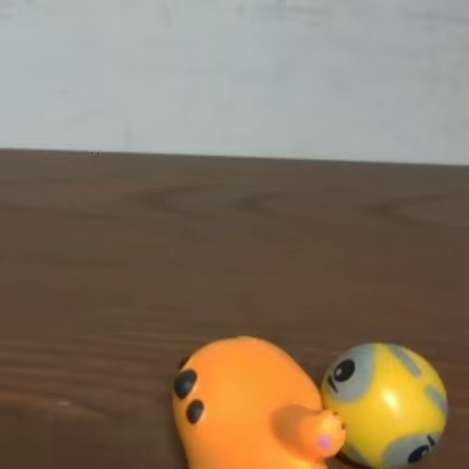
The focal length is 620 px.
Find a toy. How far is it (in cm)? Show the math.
Location: (382, 384)
Edge pixels: (364, 345), (411, 463)
Size in pixels = √((411 − 364)² + (463 − 345)²) = 127 px
Real size ≈ 5.7 cm
Distance from the camera = focal length × real size / size in pixels = 620 × 5.7 / 127 = 27.8 cm
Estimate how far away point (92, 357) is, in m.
0.36
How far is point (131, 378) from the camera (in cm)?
34.4
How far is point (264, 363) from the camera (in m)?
0.27
